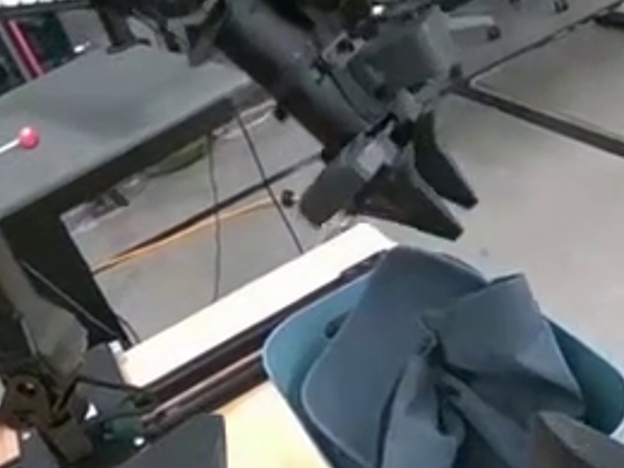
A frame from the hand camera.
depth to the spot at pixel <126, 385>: 82.7 centimetres.
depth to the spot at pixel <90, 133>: 126.6 centimetres.
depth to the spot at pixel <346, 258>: 95.8 centimetres.
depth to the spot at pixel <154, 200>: 370.3 centimetres.
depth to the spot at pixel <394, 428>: 54.6 centimetres.
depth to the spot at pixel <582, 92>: 326.8 centimetres.
